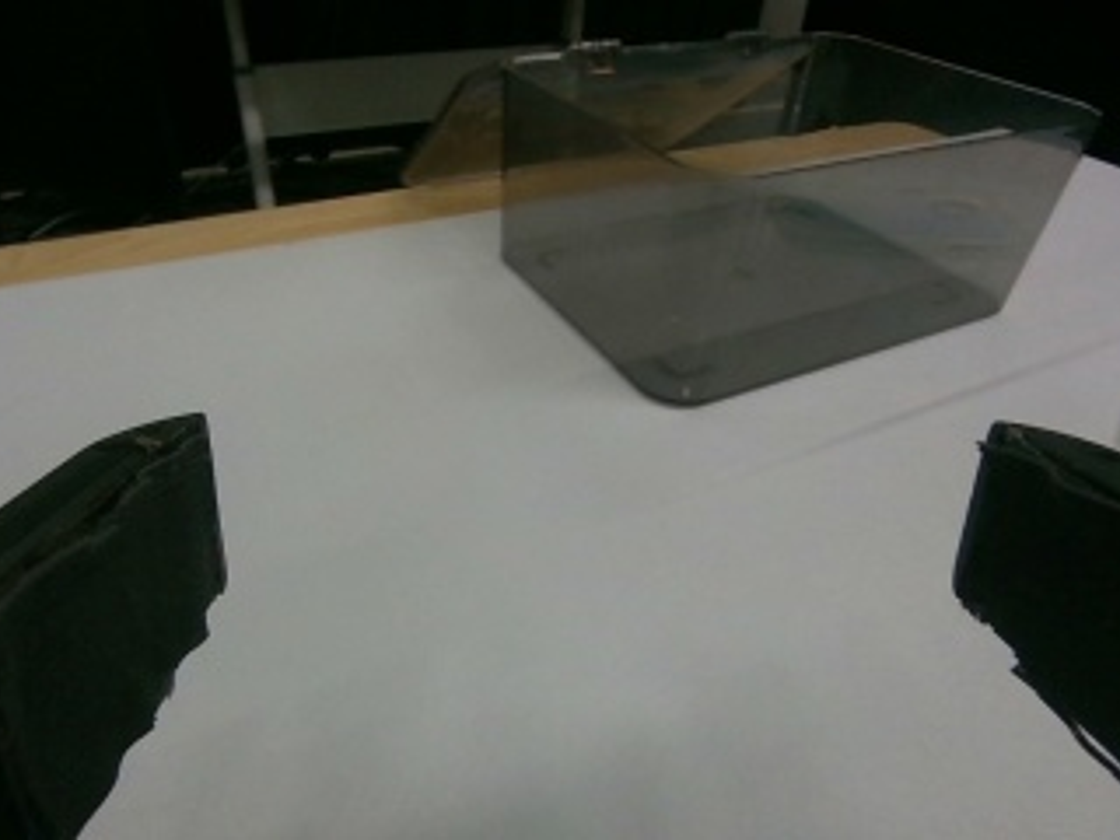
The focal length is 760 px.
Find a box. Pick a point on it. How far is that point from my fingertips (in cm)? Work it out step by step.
Where the fingertips would meet: at (582, 471), depth ~ 11.4 cm
Box: at (782, 197), depth ~ 26.5 cm
Ahead = object depth - fingertip depth = 26.5 - 11.4 = 15.1 cm
Right of the fingertips ~ 8.3 cm
Down from the fingertips ~ -8.6 cm
Straight-line distance = sqrt(ahead**2 + right**2 + down**2) = sqrt(15.1**2 + 8.3**2 + (-8.6)**2) = 19.3 cm
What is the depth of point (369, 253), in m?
0.411
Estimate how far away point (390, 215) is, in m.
0.492
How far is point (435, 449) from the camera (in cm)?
28.9
